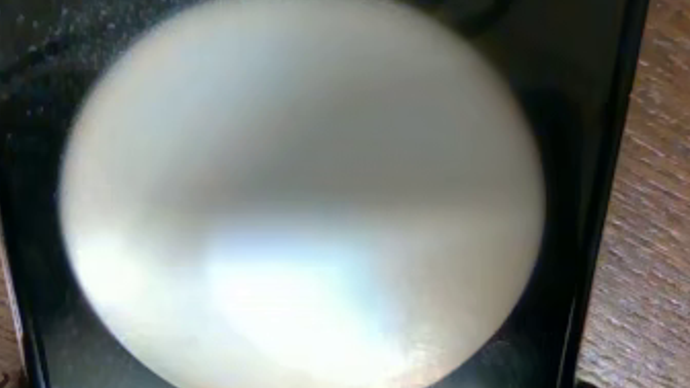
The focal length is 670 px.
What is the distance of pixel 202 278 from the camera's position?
76mm

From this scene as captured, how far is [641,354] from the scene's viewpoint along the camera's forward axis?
9.9 cm

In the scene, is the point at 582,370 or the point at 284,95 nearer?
the point at 284,95

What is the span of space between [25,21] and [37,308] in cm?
3.4

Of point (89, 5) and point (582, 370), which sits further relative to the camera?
point (582, 370)

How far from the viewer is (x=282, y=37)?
0.216 ft

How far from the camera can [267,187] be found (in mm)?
71

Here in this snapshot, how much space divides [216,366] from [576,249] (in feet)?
0.149

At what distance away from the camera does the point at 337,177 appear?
71mm

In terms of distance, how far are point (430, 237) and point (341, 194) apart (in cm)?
1.2

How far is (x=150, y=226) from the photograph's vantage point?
7.3 cm

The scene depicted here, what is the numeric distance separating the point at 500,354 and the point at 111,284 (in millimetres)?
48

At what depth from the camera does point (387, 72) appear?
68 mm

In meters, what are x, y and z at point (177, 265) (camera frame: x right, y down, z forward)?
(-0.019, 0.008, 0.075)

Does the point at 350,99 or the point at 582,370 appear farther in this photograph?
the point at 582,370

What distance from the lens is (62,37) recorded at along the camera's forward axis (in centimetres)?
6.6

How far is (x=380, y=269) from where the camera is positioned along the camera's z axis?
7.7cm

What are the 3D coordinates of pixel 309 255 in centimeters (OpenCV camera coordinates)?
(-0.4, 0.7, 7.5)

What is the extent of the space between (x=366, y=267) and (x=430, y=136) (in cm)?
1.7

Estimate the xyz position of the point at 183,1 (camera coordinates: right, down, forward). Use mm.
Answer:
(-16, -19, 65)

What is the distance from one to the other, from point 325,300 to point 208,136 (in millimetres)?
24
